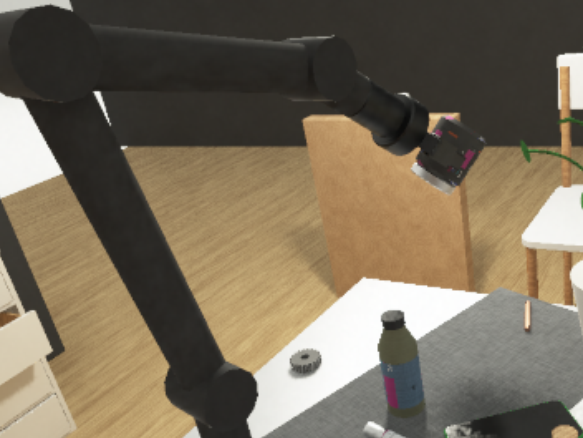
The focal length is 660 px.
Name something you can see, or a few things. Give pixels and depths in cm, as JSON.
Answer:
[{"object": "phone", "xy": [509, 433], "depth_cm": 75.3}]

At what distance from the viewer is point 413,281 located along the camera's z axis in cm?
233.8

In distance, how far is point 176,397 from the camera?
729 mm

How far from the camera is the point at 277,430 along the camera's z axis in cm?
87.0

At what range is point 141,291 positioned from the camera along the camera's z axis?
0.650m

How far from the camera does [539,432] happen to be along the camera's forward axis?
0.744 meters
